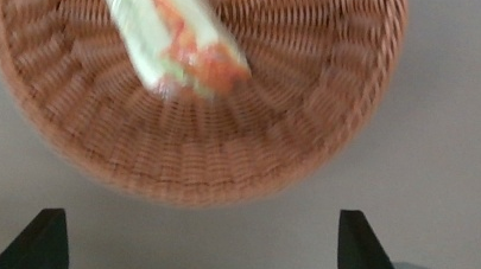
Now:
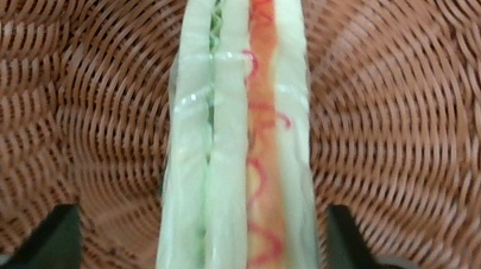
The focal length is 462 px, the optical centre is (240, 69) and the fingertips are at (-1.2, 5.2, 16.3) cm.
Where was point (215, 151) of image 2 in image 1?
[137, 11]
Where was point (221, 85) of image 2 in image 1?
out of view
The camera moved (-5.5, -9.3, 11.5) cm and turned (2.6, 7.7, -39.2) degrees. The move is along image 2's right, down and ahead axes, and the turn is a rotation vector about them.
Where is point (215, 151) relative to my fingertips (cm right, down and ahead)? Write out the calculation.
In image 1: (137, 11)
Lens distortion: small
Without the rotation = (137, 11) rotated by (-2.6, -7.7, 39.2) degrees = (131, -45)
Parallax in y = -45 − 151 = -196 px
Pixels from centre = -45 − 69 = -114 px
Depth = (focal length × move down − pixels from centre × move ahead) / parallax = (462 × (-9.3) − (-114) × 11.5) / (-196) = (-4296.6 − (-1311)) / (-196) = -2985.6 / (-196) = 15.2 cm
Right of the camera = (x − centre x) × depth / focal length = (215 − 240) × 15.2 / 462 = -0.8 cm
Down from the camera = (y − centre y) × depth / focal length = (151 − 69) × 15.2 / 462 = 2.7 cm
Offset = (right, down, depth) − fingertips = (-0.8, 2.7, 15.2) − (-1.2, 5.2, 16.3) = (0.4, -2.5, -1.1) cm
Between the fingers? no
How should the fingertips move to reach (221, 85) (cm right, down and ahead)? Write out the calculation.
In image 1: out of view, so can't triangulate
Depth by eye ≈ 16.7 cm
Right of the camera = (x − centre x) × depth / focal length = (221 − 240) × 16.7 / 462 = -0.7 cm
Down from the camera = (y − centre y) × depth / focal length = (85 − 69) × 16.7 / 462 = 0.6 cm
Offset = (right, down, depth) − fingertips = (-0.7, 0.6, 16.7) − (-1.2, 5.2, 16.3) = (0.5, -4.6, 0.4) cm
Between the fingers? no
